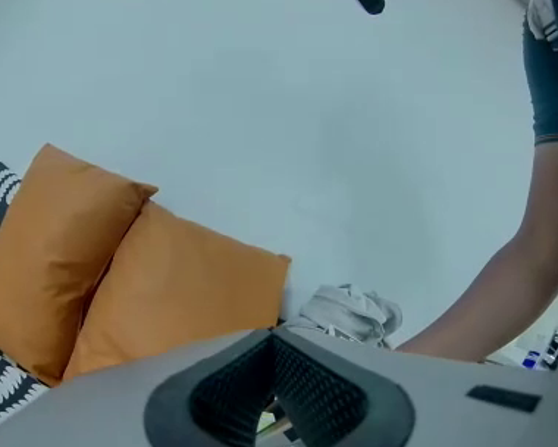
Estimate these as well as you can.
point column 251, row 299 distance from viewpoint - 42.8 centimetres.
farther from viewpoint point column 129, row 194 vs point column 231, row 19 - Point column 231, row 19.
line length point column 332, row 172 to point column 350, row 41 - 44.4 centimetres.
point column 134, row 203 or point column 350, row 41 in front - Point column 134, row 203.
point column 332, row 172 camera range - 56.0 centimetres.
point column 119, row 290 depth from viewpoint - 34.0 centimetres.
